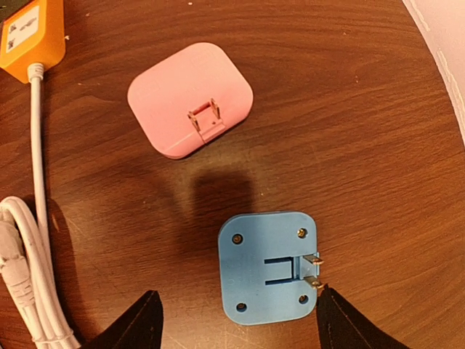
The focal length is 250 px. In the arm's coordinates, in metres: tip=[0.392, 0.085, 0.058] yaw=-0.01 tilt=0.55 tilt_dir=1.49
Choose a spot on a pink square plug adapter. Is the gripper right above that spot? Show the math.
Pink square plug adapter: pixel (192, 96)
Where the gripper would land: (237, 281)
Offset right in the picture ≈ -0.023 m
Offset up in the picture ≈ 0.102 m
Picture right, in the arm's axes = (cos(yaw), sin(yaw)) = (cos(-0.01), sin(-0.01)) = (1.000, -0.010)
Picture up, in the arm's axes = (-sin(yaw), cos(yaw)) = (0.010, 1.000)
Move = offset right * picture right + offset up * picture up = -0.023 * (1.000, -0.010) + 0.102 * (0.010, 1.000) = (-0.022, 0.102) m
Goal = tip + move = (0.392, 0.085) + (-0.022, 0.102) = (0.370, 0.187) m
Length of the move = sqrt((-0.022)^2 + 0.102^2) = 0.104 m
Lined up (within 0.02 m)? 0.104 >= 0.02, so no
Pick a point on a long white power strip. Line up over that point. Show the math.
Long white power strip: pixel (46, 313)
Where the gripper would land: (237, 281)
Offset right in the picture ≈ -0.124 m
Offset up in the picture ≈ -0.031 m
Picture right, in the arm's axes = (cos(yaw), sin(yaw)) = (cos(-0.01), sin(-0.01)) = (1.000, -0.010)
Picture up, in the arm's axes = (-sin(yaw), cos(yaw)) = (0.010, 1.000)
Move = offset right * picture right + offset up * picture up = -0.124 * (1.000, -0.010) + (-0.031) * (0.010, 1.000) = (-0.124, -0.030) m
Goal = tip + move = (0.392, 0.085) + (-0.124, -0.030) = (0.268, 0.055) m
Length of the move = sqrt((-0.124)^2 + (-0.030)^2) = 0.128 m
Lined up to begin with (within 0.02 m)? 0.128 >= 0.02, so no
